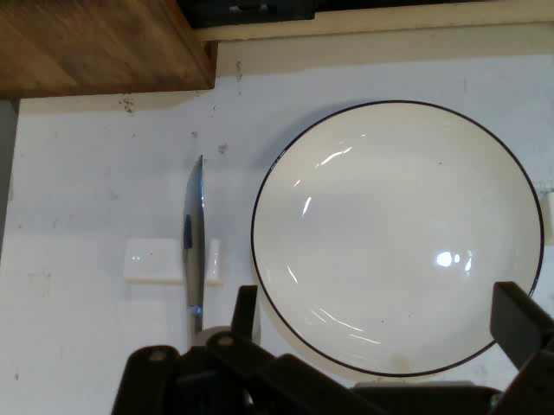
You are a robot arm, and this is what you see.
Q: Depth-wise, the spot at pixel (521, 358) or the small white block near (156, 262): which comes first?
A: The spot at pixel (521, 358).
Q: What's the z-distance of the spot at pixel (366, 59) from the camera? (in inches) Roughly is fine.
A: 16 inches.
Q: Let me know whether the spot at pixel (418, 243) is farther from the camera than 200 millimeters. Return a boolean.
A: True
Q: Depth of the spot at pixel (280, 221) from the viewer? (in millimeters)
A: 366 millimeters.
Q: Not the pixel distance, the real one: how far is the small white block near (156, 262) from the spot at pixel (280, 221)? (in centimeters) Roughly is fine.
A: 9 centimeters.
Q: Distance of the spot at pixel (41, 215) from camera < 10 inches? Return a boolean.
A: False
